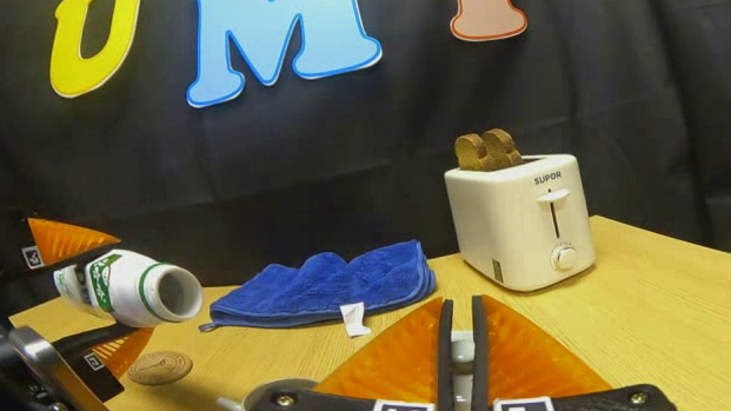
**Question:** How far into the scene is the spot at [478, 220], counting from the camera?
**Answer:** Approx. 0.455 m.

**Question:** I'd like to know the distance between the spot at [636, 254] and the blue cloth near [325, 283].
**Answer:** Approx. 0.396 m.

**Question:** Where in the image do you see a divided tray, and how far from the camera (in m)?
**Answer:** Not in this picture.

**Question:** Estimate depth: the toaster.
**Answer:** Approx. 0.379 m.

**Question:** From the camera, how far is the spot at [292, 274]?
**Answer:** Approx. 0.601 m.

